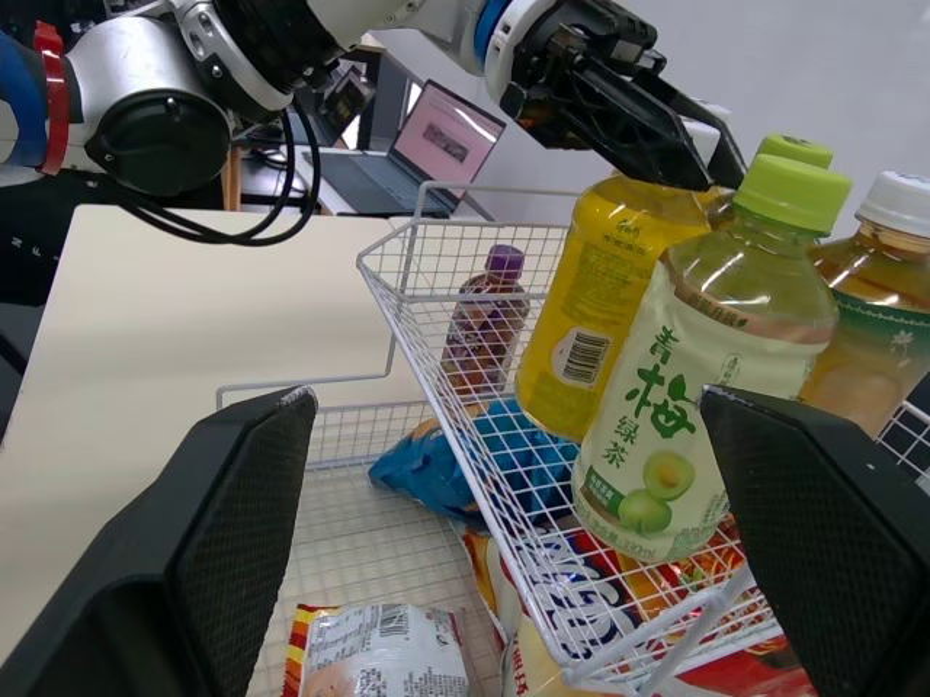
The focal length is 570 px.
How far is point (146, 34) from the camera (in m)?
0.27
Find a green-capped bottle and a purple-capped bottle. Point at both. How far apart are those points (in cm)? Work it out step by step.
Green-capped bottle: pixel (737, 311), depth ~ 16.8 cm
Purple-capped bottle: pixel (486, 327), depth ~ 44.3 cm
Gap across the image ~ 6.7 cm
Depth gap = 44.3 - 16.8 = 27.5 cm
Distance = sqrt(gap across the image**2 + depth gap**2) = sqrt(6.7**2 + 27.5**2) = 28.3 cm
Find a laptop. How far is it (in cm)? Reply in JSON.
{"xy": [443, 144], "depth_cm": 125.5}
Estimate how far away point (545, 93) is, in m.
0.24
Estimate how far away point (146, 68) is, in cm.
26.0
